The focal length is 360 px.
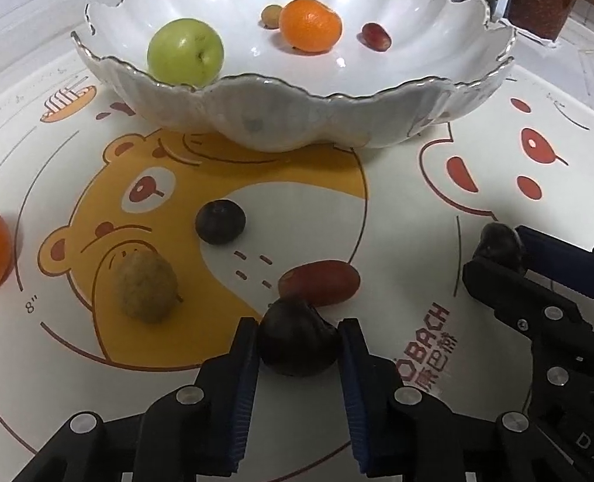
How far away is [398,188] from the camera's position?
181mm

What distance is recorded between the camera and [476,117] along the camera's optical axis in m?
0.23

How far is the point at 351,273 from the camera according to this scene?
136 mm

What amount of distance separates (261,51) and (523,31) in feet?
1.38

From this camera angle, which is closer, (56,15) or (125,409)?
(125,409)

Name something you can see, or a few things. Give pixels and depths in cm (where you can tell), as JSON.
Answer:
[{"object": "bear mat", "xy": [9, 425]}, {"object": "oblong red fruit", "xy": [319, 281], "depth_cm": 13.2}, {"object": "white bowl", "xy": [302, 121], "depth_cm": 13.0}, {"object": "dark plum", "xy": [299, 337], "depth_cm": 10.8}]

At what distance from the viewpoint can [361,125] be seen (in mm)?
137

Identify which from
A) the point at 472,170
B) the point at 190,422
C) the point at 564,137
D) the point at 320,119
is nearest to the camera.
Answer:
the point at 190,422

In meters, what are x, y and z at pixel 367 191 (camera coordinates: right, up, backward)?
(0.036, 0.025, -0.178)

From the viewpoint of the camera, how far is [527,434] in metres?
0.06

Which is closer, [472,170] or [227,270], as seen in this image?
[227,270]

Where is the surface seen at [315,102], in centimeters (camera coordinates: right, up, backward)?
(0.6, 4.8, -11.9)

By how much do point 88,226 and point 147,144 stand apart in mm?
64

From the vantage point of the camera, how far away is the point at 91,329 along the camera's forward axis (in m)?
0.13

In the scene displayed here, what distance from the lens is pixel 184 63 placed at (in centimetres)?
18.3

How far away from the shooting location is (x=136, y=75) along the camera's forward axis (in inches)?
4.68

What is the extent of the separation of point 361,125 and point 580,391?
0.401 feet

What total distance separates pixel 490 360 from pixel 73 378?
17.0cm
